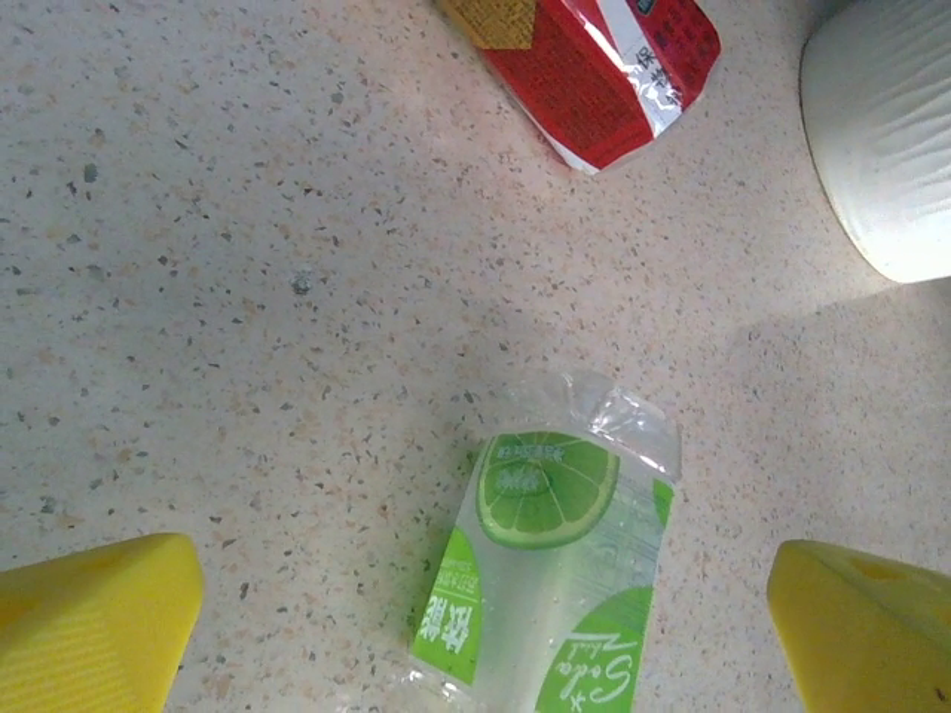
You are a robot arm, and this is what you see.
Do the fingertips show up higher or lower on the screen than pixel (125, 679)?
higher

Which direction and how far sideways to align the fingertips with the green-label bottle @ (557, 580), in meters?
0.020 meters right

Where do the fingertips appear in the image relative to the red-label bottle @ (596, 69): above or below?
below

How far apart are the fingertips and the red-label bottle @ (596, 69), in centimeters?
18.7 centimeters

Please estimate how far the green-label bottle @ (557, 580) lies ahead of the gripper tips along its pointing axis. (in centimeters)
4.3 centimeters

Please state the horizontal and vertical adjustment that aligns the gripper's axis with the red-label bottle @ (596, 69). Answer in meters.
0.040 meters right, then 0.071 meters up

